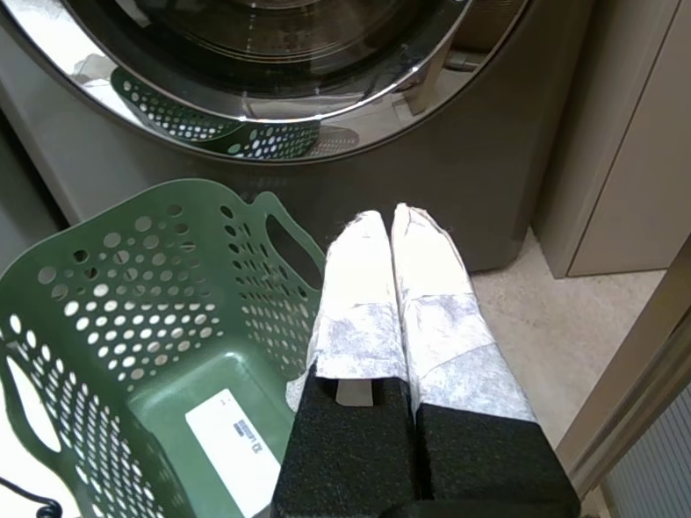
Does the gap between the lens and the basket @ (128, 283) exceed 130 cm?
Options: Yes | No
No
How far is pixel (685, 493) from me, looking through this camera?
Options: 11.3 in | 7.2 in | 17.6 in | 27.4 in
17.6 in
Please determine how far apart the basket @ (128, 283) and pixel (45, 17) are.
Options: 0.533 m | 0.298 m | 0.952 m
0.298 m
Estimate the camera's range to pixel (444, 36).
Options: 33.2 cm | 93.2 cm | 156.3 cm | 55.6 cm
55.6 cm
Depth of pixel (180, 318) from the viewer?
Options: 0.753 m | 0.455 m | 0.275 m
0.753 m
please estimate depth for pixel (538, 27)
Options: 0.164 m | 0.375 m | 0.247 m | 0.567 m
0.567 m
